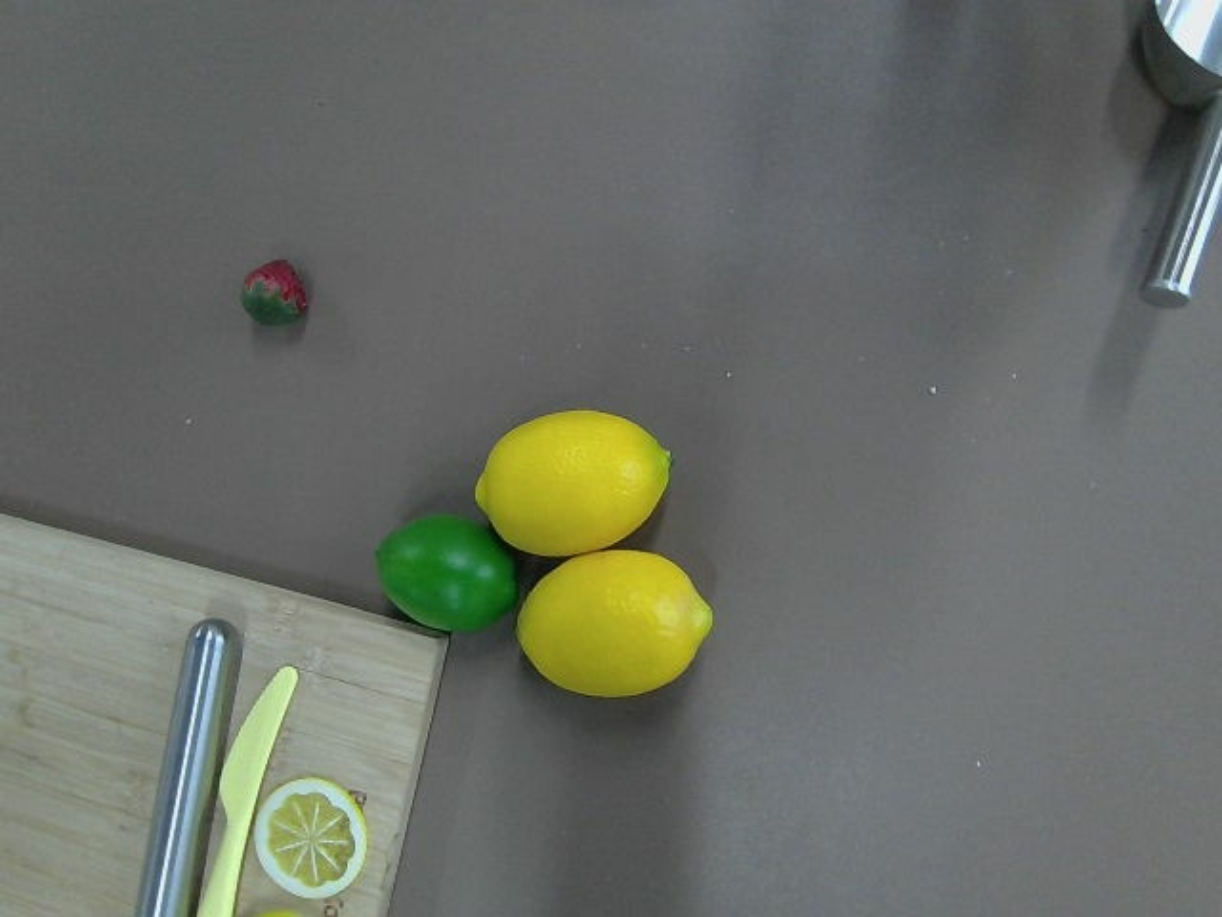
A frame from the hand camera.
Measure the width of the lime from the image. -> Looks like 65 millimetres.
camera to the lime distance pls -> Looks like 407 millimetres.
